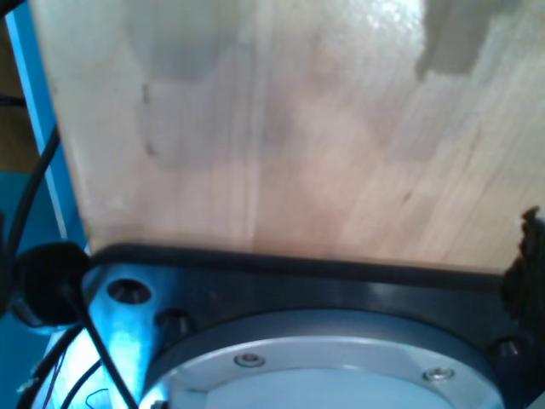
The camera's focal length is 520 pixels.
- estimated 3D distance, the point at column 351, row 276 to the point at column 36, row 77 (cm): 88.8
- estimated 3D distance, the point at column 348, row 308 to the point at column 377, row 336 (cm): 1.1
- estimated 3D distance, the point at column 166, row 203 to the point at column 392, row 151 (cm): 5.5
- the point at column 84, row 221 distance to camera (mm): 134
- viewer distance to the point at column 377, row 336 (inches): 5.5
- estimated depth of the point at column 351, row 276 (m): 0.138
